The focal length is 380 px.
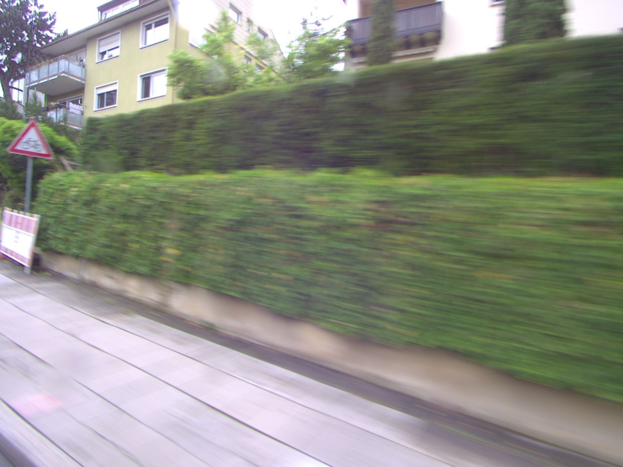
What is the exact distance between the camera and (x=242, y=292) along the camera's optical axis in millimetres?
4523

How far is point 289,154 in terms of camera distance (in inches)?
210

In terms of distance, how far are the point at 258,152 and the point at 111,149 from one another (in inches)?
160

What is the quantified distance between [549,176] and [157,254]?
487 centimetres

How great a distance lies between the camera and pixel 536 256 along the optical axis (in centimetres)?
309

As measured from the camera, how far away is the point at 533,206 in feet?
10.4

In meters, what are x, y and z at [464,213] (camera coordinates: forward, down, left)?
(3.37, -0.16, -1.31)

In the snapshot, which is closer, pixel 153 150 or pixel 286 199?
pixel 286 199

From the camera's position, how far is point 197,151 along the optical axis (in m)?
6.40

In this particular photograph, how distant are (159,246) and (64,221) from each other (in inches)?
110

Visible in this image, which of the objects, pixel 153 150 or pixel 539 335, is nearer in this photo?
pixel 539 335

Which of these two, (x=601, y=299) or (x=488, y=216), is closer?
(x=601, y=299)

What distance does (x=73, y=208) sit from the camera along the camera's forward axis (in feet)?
22.5

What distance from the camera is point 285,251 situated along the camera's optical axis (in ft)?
14.1

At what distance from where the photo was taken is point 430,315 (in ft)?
11.2

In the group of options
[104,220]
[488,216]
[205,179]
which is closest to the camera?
[488,216]

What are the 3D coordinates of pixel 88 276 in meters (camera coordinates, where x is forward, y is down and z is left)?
(6.68, 0.75, 3.98)

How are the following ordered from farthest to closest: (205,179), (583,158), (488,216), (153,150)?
(153,150) > (205,179) > (583,158) > (488,216)

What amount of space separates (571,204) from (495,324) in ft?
3.47

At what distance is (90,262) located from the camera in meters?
6.73

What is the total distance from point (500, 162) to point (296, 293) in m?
2.46

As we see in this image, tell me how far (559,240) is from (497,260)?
1.47 ft

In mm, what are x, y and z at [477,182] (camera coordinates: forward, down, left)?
(3495, -432, -1469)
